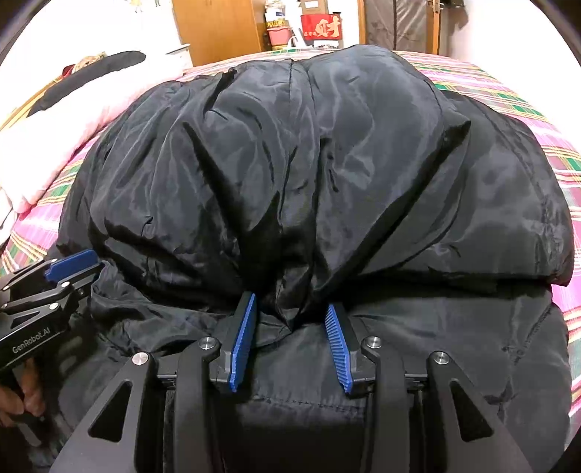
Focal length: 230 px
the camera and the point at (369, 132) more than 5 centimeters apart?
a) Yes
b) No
a

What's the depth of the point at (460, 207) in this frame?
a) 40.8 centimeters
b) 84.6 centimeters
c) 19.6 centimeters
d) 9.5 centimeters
d

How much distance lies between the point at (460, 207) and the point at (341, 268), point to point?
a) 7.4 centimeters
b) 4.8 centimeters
a

